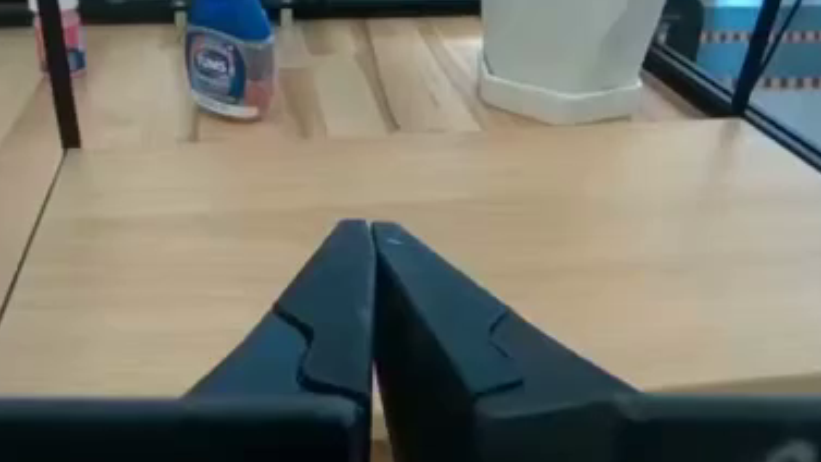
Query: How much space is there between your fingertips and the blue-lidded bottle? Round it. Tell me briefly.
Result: Around 40 cm, I'd say.
